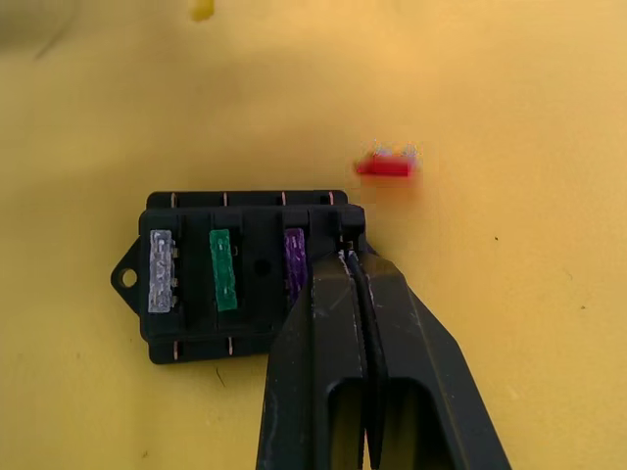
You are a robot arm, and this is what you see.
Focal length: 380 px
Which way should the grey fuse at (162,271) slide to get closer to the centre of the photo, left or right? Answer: right
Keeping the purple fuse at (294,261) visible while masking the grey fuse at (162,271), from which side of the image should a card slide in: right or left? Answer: left
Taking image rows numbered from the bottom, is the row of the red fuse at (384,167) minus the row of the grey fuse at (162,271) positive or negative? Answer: positive
